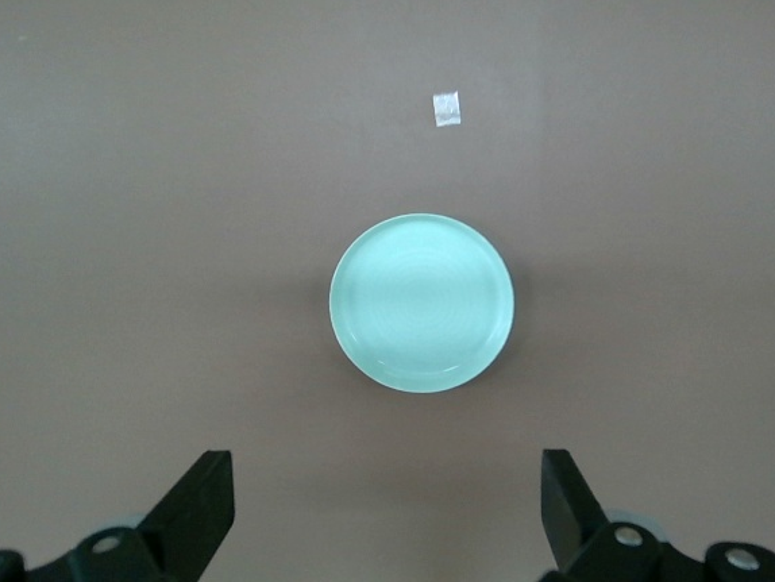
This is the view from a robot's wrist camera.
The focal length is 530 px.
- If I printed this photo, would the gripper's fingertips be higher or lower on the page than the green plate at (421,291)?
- In the photo, the gripper's fingertips appear lower than the green plate at (421,291).
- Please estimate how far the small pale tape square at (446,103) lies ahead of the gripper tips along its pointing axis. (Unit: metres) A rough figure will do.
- 0.36 m ahead.
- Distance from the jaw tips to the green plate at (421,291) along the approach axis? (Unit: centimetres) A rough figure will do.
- That'd be 37 cm.
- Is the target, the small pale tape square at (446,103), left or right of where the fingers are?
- Confirmed: right.
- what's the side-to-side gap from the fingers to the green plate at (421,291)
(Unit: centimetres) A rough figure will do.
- It's 1 cm to the right.
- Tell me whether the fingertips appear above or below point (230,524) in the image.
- The fingertips appear above point (230,524) in the image.
